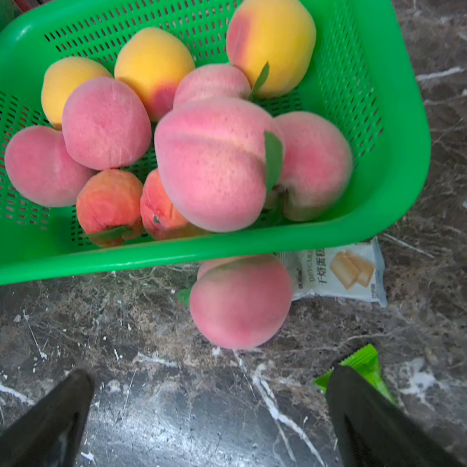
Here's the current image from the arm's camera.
1. If this photo were flipped horizontally, would the white snack packet located at column 341, row 271 appear on the right or left side of the gripper?
left
2. A scan reads the image's pixels row by row starting from the bottom. Which does it reach first, the leaf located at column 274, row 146 or the white snack packet located at column 341, row 271?
the white snack packet
